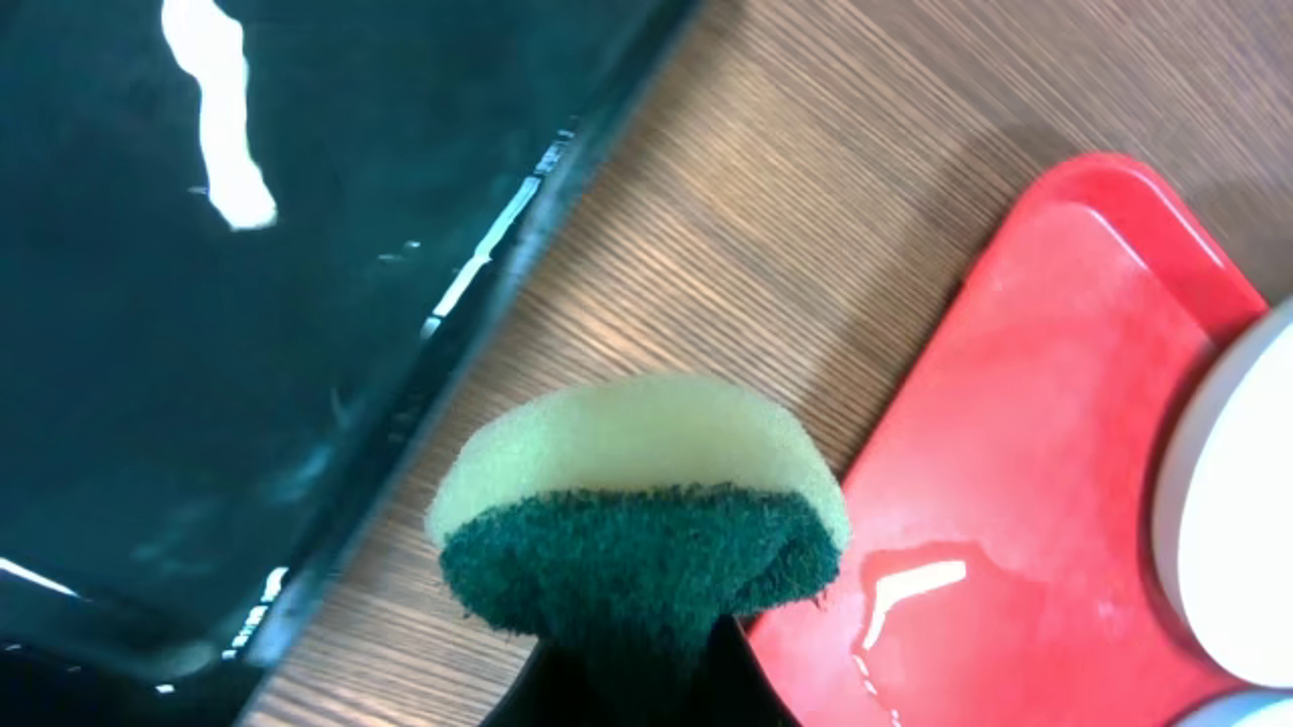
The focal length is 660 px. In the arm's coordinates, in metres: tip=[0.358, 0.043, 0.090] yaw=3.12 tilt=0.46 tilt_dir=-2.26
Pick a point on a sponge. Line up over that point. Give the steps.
Sponge: pixel (635, 515)
Going straight down, the gripper lands at: (542, 448)
Offset right in the image ~ -0.007 m, ignoring height (the point only appears right of the landing spot because of the viewpoint)
Offset up in the image ~ 0.021 m, ignoring height (the point only appears below the landing spot because of the viewpoint)
Image right, in the arm's axes = (cos(yaw), sin(yaw)) = (cos(3.12), sin(3.12)) = (-1.000, 0.022)
Image up, in the arm's axes = (-sin(yaw), cos(yaw)) = (-0.022, -1.000)
Move = offset right * image right + offset up * image up = -0.007 * (-1.000, 0.022) + 0.021 * (-0.022, -1.000) = (0.007, -0.021) m
Target = tip + move = (0.358, 0.043) + (0.007, -0.021) = (0.365, 0.022) m
Length of the move = sqrt(0.007**2 + (-0.021)**2) = 0.022 m
Lined up before the move (within 0.02 m)? 0.022 >= 0.02, so no
